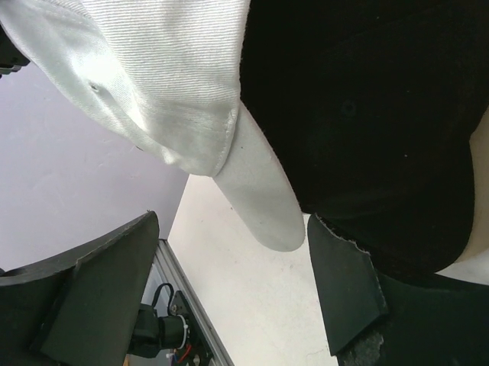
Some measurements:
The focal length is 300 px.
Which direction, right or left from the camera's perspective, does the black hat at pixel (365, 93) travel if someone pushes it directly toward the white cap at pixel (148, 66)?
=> left
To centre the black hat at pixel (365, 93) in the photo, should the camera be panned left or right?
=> right
